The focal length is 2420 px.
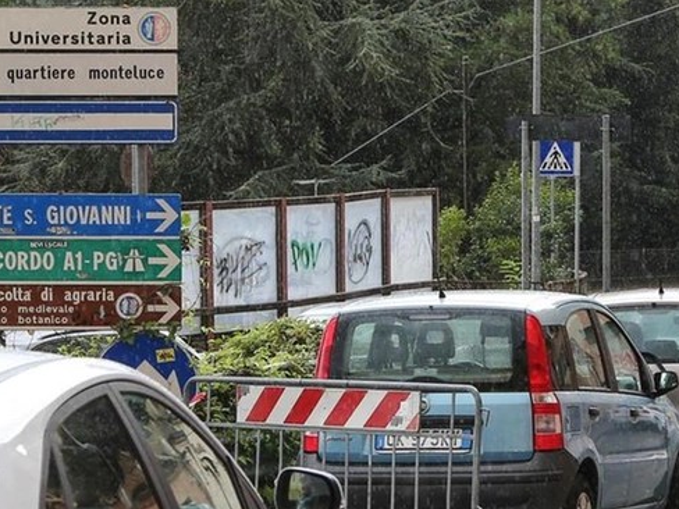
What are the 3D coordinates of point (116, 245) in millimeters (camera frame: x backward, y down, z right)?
(-14614, -54, -1350)

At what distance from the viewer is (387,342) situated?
12886mm

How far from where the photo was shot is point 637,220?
77552 millimetres

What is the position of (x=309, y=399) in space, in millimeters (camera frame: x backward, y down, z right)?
(-12217, 729, -152)

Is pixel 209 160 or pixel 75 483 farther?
pixel 209 160

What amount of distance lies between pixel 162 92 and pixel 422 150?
4325cm

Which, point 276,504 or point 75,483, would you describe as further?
point 276,504

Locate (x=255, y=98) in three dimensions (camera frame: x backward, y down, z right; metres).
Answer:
(-49.58, -3.21, -1.72)

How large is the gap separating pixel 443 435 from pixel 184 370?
2.72m

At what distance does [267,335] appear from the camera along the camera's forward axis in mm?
18205

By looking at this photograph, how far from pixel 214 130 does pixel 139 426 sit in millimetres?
44636

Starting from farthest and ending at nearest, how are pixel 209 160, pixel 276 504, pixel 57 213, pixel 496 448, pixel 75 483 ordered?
pixel 209 160
pixel 57 213
pixel 496 448
pixel 276 504
pixel 75 483

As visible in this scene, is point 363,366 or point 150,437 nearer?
point 150,437

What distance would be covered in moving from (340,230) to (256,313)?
2354 mm

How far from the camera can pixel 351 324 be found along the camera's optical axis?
42.5 ft

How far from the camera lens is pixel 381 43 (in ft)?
162

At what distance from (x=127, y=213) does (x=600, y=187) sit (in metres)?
58.9

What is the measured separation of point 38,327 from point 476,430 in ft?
12.6

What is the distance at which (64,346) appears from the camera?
1877 cm

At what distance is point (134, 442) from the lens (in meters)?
5.41

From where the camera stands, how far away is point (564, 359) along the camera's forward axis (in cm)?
1286

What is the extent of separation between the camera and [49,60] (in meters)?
15.2

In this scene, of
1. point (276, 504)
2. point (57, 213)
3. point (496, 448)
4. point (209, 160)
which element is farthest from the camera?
point (209, 160)
